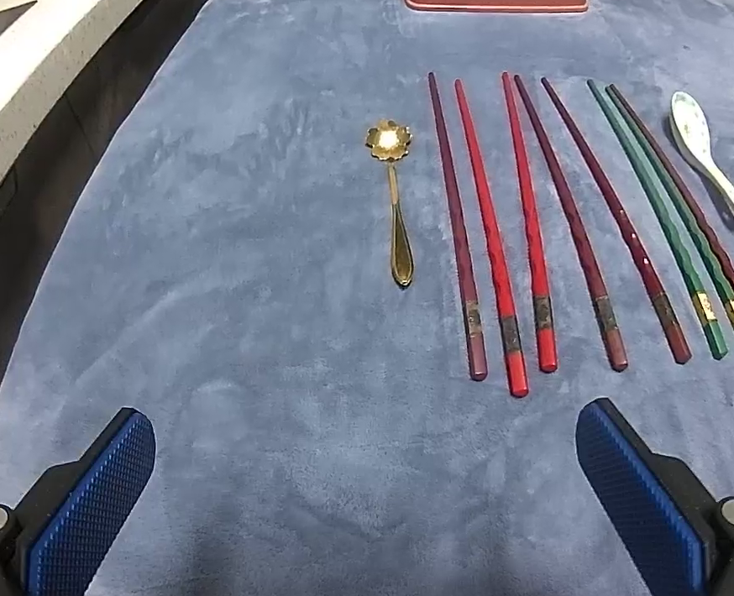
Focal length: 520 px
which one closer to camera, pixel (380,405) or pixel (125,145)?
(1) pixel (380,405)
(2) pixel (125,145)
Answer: (1)
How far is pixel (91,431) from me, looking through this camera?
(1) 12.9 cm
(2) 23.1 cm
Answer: (2)
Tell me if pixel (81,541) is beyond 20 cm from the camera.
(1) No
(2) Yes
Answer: (1)
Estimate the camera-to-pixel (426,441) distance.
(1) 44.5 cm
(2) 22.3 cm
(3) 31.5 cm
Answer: (2)
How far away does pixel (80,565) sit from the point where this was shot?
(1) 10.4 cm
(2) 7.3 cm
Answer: (2)
